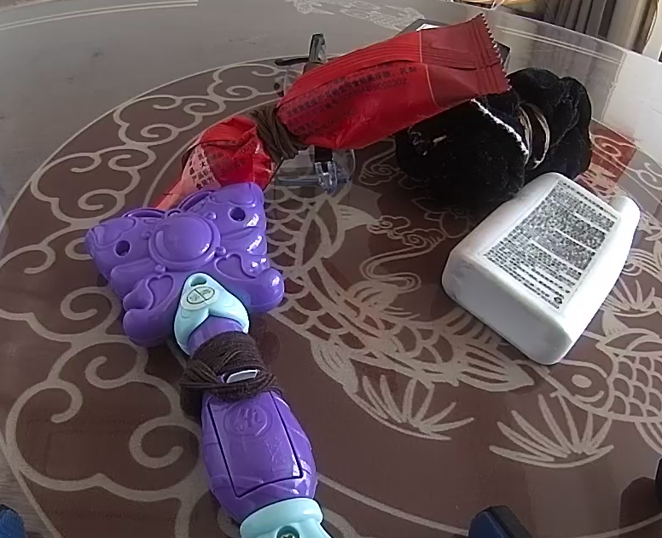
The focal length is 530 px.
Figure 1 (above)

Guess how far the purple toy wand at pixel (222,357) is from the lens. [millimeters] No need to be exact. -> 110 mm
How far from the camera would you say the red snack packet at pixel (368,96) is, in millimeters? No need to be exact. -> 142 mm
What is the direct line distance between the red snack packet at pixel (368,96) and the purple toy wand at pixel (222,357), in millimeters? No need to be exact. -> 83 mm
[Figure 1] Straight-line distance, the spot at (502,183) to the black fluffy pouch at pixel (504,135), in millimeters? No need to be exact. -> 18 mm
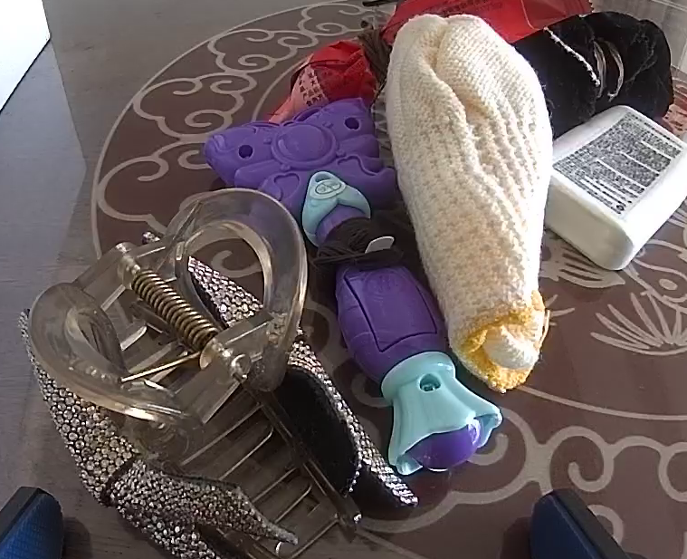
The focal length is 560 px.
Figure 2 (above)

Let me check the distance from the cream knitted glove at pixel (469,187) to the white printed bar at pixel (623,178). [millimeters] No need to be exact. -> 88 mm
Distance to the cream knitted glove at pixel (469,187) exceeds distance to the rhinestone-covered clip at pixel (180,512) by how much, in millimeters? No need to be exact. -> 22 mm
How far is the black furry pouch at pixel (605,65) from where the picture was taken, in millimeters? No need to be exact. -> 197 mm
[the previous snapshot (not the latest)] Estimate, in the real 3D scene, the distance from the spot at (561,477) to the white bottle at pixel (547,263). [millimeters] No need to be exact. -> 67 mm
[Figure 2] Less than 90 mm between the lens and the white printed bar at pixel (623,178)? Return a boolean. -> False
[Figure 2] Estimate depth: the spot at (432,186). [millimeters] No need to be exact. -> 124 mm
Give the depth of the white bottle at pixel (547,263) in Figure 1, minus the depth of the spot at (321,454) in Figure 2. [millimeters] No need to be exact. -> 52 mm
